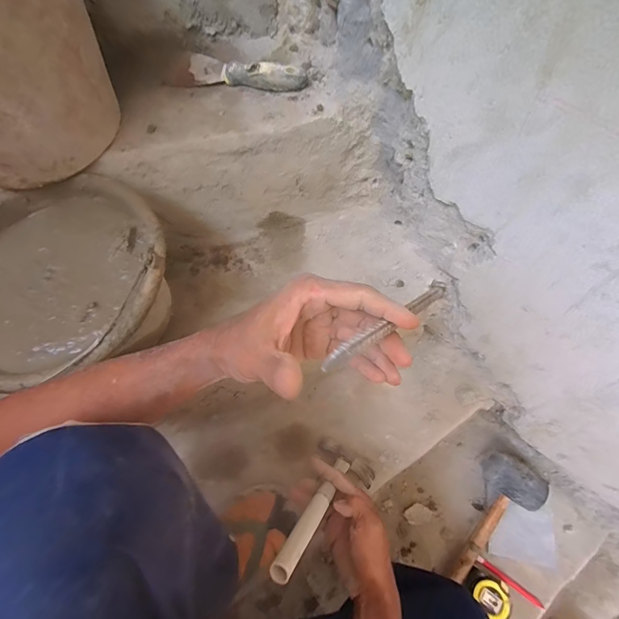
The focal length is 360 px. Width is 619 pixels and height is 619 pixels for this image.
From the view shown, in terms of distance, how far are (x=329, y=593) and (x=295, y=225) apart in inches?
26.15

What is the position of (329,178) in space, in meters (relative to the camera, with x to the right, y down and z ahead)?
(0.028, -0.191, 0.522)

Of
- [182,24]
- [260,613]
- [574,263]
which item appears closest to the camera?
[574,263]

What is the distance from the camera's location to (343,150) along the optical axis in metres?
0.488

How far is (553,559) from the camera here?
0.649 m

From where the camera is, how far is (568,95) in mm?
275

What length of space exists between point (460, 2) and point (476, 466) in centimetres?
76.0

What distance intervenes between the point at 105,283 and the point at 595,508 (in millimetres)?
923

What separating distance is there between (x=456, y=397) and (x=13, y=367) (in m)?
0.636

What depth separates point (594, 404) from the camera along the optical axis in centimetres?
47.2

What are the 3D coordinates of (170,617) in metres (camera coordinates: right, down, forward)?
(-0.089, 0.197, 0.230)

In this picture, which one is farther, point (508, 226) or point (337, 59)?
point (337, 59)

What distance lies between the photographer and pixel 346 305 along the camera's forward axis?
27.4 centimetres

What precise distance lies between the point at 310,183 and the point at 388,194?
121 millimetres

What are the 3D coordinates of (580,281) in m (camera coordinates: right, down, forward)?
(0.279, -0.028, 0.370)

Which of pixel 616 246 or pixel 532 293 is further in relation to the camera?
pixel 532 293

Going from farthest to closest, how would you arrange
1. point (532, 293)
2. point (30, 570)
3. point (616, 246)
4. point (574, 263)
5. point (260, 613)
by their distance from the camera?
point (260, 613)
point (532, 293)
point (574, 263)
point (616, 246)
point (30, 570)

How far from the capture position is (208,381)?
12.10 inches

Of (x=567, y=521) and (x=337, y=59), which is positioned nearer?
(x=337, y=59)

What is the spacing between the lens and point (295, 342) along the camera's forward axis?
31.1 centimetres

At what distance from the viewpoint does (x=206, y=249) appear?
1.930ft

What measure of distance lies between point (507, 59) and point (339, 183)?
272mm

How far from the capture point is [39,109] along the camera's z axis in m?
0.353
